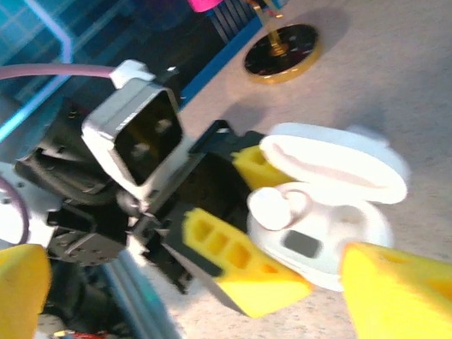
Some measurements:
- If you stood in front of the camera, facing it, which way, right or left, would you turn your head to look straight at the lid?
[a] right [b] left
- b
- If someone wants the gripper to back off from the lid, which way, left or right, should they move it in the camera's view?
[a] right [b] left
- b
